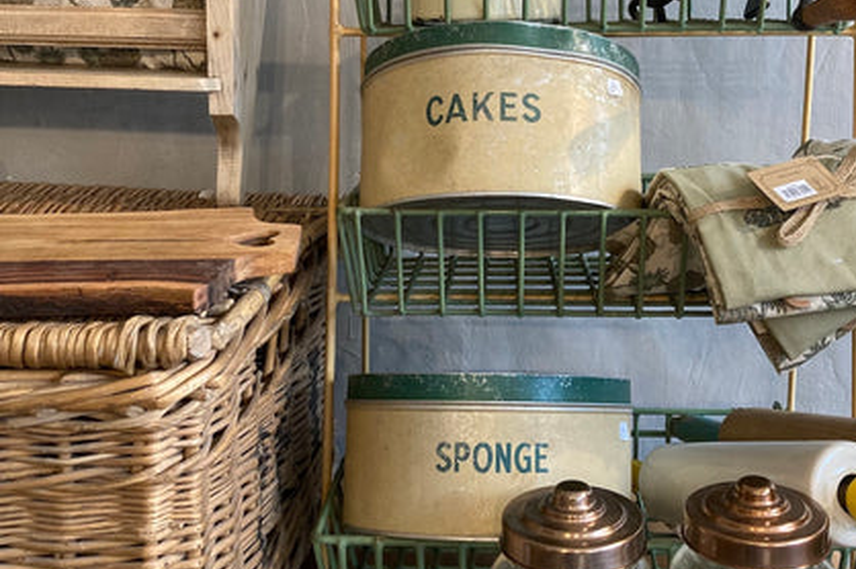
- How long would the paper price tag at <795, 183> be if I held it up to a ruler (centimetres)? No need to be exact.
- 7 cm
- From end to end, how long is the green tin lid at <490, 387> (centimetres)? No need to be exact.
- 21 cm
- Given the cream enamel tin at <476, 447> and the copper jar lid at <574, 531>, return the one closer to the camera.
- The copper jar lid
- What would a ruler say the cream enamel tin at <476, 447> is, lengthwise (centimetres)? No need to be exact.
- 22 cm
